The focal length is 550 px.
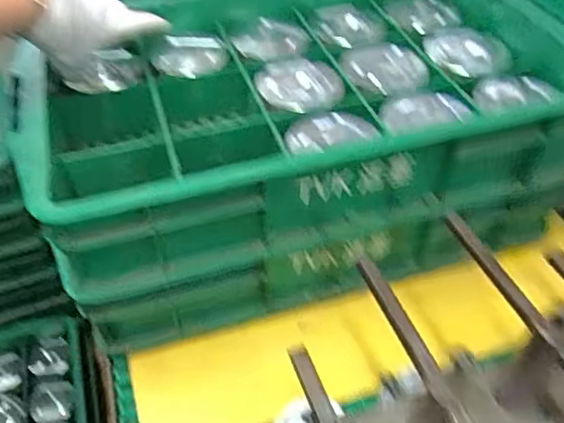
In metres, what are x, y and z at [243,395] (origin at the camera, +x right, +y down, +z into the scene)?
(-0.038, 0.182, 0.532)

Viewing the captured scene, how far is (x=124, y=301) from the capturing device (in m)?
0.45

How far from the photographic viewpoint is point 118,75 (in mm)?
571

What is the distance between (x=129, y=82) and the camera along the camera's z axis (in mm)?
558

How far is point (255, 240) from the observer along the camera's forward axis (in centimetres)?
46.0

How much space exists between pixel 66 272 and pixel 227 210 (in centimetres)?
14.0

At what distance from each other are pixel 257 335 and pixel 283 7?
38.8cm

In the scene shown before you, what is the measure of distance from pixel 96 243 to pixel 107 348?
0.528 ft

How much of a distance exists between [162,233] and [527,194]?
34.4cm

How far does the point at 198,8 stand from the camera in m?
0.66

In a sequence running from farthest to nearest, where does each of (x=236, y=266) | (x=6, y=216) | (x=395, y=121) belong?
(x=6, y=216) → (x=395, y=121) → (x=236, y=266)

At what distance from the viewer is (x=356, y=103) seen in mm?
515

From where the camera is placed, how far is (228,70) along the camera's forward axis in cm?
56.9

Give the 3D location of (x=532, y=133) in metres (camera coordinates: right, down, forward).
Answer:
(0.208, -0.065, 0.467)

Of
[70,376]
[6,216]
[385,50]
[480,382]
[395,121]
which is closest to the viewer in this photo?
[480,382]

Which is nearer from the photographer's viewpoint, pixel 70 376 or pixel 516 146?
pixel 516 146

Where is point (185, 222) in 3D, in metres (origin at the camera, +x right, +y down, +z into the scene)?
(-0.074, 0.008, 0.416)

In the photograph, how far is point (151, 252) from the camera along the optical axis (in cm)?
43.4

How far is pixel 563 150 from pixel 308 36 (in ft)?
0.95

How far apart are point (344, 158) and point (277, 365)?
0.23 m

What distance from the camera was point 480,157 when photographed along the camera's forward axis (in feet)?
1.56

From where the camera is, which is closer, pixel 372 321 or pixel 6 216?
pixel 372 321
